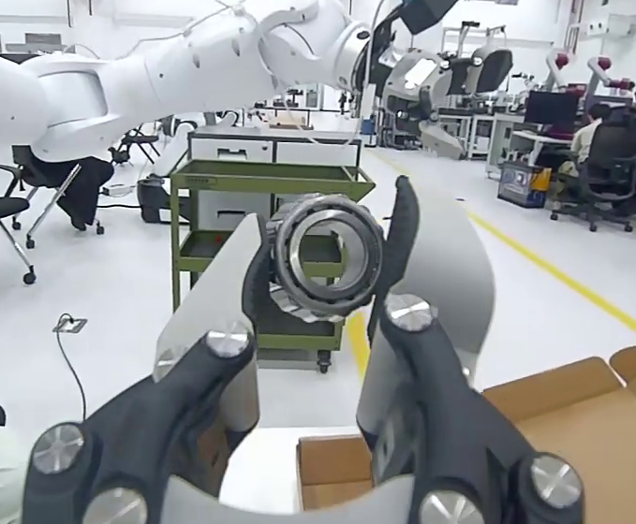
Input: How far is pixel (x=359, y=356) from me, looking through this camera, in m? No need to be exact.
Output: approx. 1.90 m
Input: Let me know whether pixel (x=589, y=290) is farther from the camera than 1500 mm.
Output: yes
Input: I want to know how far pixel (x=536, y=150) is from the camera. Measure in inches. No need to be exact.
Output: approx. 150 in
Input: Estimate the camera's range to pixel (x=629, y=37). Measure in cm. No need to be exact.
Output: approx. 544 cm
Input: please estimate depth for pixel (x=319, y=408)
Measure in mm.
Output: approx. 1615 mm
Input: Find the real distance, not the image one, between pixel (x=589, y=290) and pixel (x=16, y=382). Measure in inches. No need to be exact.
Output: approx. 110 in
